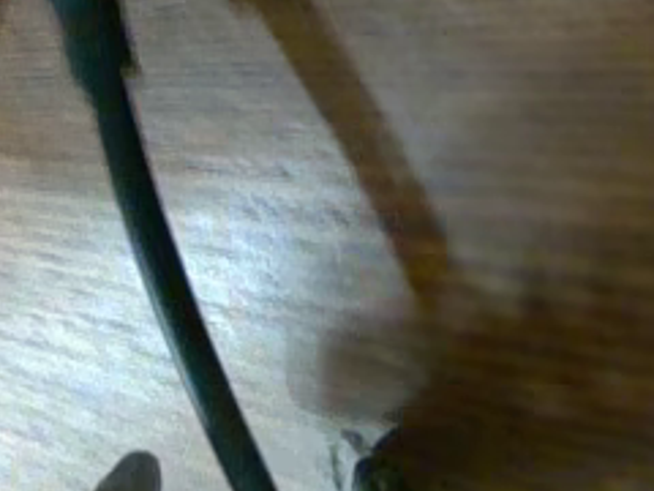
| depth reading for the point at (540, 402) (millimeters) | 83 |
| the point at (205, 454) z-depth (millimeters) | 115 |
| the point at (614, 135) depth estimate (millimeters) | 69 |
| depth reading for the point at (391, 96) (millimeters) | 79 |
| the point at (559, 94) range from camera (millimeters) | 70 |
| viewer distance to the point at (630, 366) (millimeters) | 76 |
